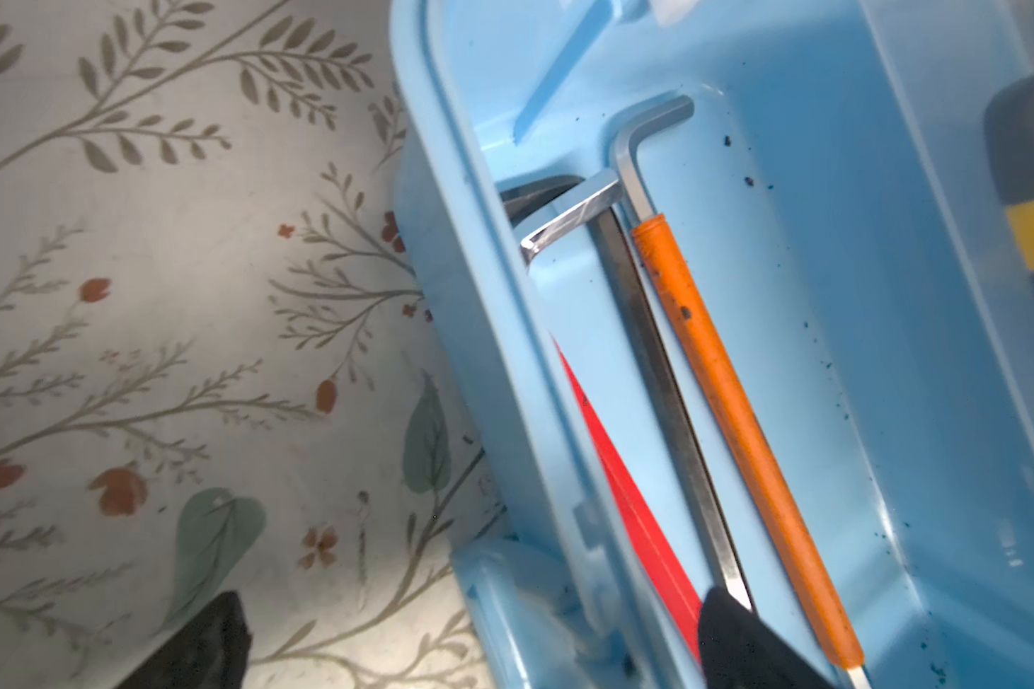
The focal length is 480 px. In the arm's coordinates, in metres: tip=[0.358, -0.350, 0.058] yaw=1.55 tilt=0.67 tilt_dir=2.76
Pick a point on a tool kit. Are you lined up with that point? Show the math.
Tool kit: pixel (768, 196)
Spot straight below the gripper: (423, 561)
Offset right in the image ≈ 0.126 m
Offset up in the image ≈ 0.114 m
Image right, in the arm's axes = (cos(yaw), sin(yaw)) = (cos(1.55), sin(1.55)) = (0.021, 1.000)
Image up, in the arm's axes = (-sin(yaw), cos(yaw)) = (-1.000, 0.021)
Move = offset right · image right + offset up · image up = 0.126 · (0.021, 1.000) + 0.114 · (-1.000, 0.021) = (-0.111, 0.128) m
Target = tip + move = (0.358, -0.350) + (-0.111, 0.128) = (0.247, -0.222) m
Distance to move = √((-0.111)² + 0.128²) = 0.169 m
Lined up (within 0.02 m)? 0.169 ≥ 0.02, so no
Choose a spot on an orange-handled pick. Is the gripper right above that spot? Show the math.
Orange-handled pick: pixel (655, 240)
Spot straight below the gripper: (423, 561)
Offset right in the image ≈ 0.069 m
Offset up in the image ≈ 0.089 m
Image right, in the arm's axes = (cos(yaw), sin(yaw)) = (cos(1.55), sin(1.55)) = (0.021, 1.000)
Image up, in the arm's axes = (-sin(yaw), cos(yaw)) = (-1.000, 0.021)
Move = offset right · image right + offset up · image up = 0.069 · (0.021, 1.000) + 0.089 · (-1.000, 0.021) = (-0.088, 0.071) m
Target = tip + move = (0.358, -0.350) + (-0.088, 0.071) = (0.270, -0.279) m
Distance to move = √((-0.088)² + 0.071²) = 0.113 m
Lined up (within 0.02 m)? 0.113 ≥ 0.02, so no
